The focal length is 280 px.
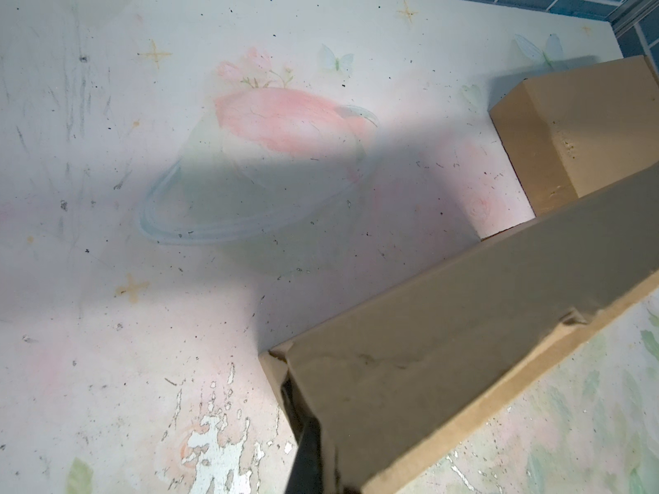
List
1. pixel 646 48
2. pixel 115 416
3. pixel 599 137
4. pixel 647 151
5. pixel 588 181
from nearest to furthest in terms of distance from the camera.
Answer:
1. pixel 115 416
2. pixel 588 181
3. pixel 599 137
4. pixel 647 151
5. pixel 646 48

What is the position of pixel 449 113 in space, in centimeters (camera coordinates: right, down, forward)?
(15.8, -16.3, 39.0)

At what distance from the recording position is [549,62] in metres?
0.49

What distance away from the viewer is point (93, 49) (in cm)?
26.9

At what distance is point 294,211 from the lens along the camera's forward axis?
0.29 metres

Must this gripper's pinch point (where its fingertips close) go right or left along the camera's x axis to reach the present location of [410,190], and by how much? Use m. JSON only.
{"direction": "right", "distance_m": 0.099}

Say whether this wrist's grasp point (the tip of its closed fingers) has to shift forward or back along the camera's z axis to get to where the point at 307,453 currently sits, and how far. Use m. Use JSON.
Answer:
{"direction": "back", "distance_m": 0.018}

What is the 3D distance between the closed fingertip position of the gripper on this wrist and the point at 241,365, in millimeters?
168

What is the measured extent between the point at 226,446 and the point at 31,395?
5.83 inches

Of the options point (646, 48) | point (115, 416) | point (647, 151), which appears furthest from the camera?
point (646, 48)

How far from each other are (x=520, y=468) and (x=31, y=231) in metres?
0.51

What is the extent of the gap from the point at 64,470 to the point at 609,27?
0.97 m

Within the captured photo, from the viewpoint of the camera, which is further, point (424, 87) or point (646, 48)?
point (646, 48)

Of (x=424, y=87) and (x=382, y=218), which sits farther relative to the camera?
(x=424, y=87)

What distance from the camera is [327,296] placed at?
0.899 feet

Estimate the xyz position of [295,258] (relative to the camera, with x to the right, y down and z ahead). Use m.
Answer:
(-0.035, 0.013, 0.274)

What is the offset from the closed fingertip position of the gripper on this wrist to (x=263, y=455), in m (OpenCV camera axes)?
(-0.052, 0.107, 0.132)

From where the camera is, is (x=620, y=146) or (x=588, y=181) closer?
(x=588, y=181)

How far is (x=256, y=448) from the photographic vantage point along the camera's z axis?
0.22m

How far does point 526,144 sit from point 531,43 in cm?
22.1

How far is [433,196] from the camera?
34.7 cm

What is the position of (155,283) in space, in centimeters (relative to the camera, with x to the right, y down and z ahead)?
(-15.1, 3.0, 23.2)

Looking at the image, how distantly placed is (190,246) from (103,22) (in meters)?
0.23

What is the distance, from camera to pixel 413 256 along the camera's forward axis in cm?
31.6

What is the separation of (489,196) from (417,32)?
235 millimetres

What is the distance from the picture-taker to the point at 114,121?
25.8 cm

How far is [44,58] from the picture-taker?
254 millimetres
